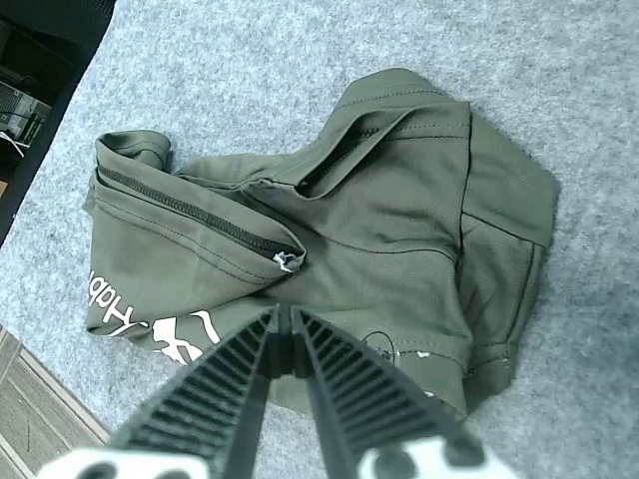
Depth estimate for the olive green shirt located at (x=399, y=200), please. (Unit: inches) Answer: It's roughly 9.3 inches from the lens.
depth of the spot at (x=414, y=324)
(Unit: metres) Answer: The spot at (x=414, y=324) sits about 0.208 metres away.
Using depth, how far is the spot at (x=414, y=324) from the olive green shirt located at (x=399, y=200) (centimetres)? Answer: Best guess: 6.6 centimetres.
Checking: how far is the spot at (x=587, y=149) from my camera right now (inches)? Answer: The spot at (x=587, y=149) sits about 8.5 inches away.
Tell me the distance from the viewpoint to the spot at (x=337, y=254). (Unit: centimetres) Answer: It's about 24.9 centimetres away.
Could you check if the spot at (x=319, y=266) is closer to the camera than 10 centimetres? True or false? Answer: false
